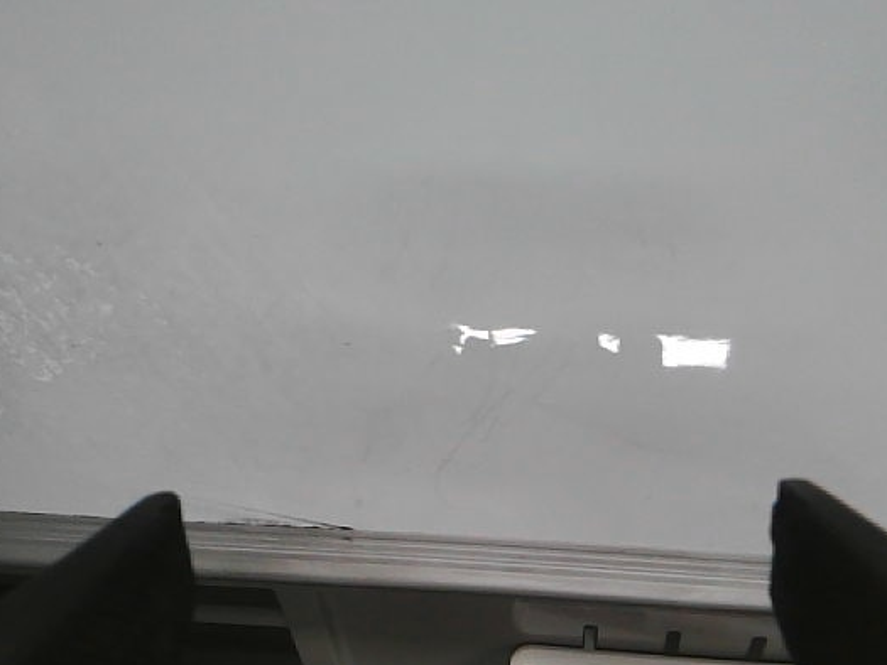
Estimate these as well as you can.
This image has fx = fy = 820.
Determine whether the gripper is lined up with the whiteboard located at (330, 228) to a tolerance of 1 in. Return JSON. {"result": false}
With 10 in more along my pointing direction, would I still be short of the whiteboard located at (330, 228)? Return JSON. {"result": false}
